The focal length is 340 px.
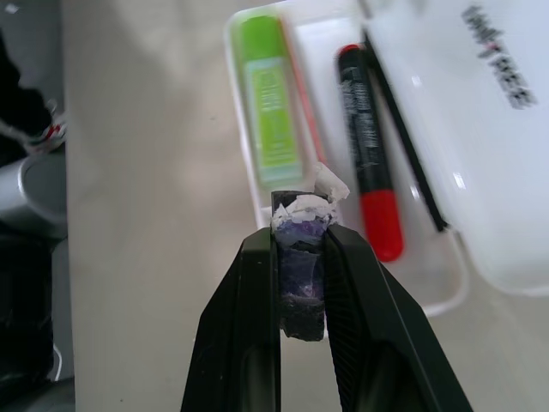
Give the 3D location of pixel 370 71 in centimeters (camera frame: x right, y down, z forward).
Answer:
(6.0, -7.8, 19.6)

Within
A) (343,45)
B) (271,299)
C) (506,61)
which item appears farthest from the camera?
(343,45)

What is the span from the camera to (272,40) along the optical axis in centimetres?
20.7

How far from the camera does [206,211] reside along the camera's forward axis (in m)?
0.201

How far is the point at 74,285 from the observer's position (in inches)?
8.26

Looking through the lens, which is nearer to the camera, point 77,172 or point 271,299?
point 271,299

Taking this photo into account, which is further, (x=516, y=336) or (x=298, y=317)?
(x=516, y=336)

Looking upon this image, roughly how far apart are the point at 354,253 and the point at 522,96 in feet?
0.421

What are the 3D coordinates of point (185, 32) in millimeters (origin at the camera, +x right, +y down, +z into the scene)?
(-61, -129, 250)

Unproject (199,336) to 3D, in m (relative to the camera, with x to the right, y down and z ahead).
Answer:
(-0.013, 0.025, 0.064)

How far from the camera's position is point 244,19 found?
0.729 ft

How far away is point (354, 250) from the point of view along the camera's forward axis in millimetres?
77

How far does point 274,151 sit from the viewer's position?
0.611ft

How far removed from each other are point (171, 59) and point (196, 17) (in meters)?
0.040

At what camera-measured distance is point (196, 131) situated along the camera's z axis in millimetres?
219

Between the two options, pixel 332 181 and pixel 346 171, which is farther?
pixel 346 171

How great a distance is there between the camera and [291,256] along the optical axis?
3.42 inches

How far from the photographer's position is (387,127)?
0.193 meters

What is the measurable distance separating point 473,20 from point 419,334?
0.162 metres

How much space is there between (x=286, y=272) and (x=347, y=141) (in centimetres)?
12.7

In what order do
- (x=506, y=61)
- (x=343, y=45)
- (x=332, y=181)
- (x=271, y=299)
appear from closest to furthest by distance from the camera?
(x=271, y=299), (x=332, y=181), (x=506, y=61), (x=343, y=45)

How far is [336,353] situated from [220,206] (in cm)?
13.7

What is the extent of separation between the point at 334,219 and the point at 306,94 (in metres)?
0.130
